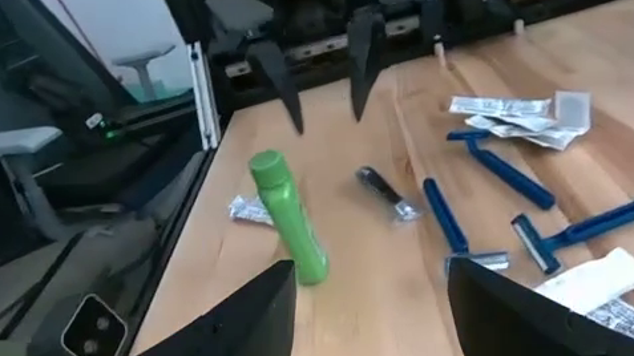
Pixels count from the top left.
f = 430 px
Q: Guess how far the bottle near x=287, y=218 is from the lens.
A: Approximately 0.270 meters.
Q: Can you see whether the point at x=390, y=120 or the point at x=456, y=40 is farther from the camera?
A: My answer is the point at x=456, y=40.
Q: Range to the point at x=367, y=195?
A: It's 0.371 meters away.
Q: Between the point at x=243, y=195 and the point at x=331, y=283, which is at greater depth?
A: The point at x=243, y=195, it's more distant.
